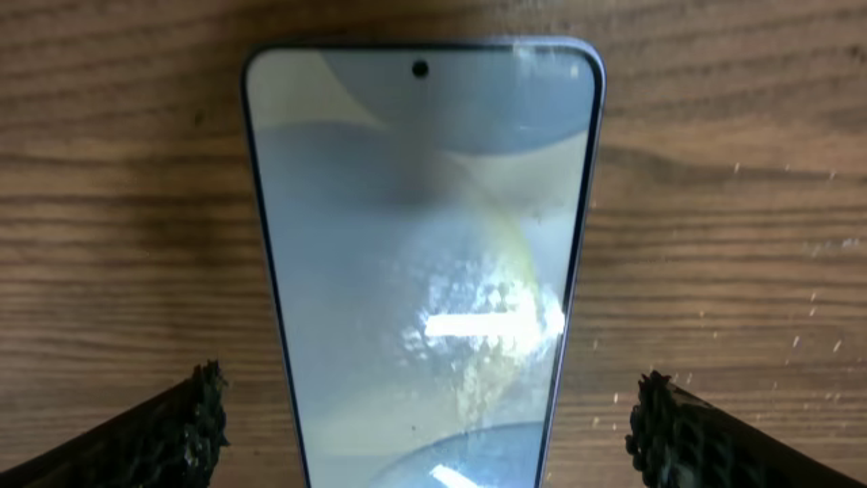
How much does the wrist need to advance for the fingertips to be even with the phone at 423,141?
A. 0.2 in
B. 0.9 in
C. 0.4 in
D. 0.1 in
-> B
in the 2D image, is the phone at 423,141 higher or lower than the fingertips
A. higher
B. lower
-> A
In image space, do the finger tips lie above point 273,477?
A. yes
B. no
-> A
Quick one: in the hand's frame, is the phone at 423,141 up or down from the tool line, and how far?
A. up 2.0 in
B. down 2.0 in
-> A
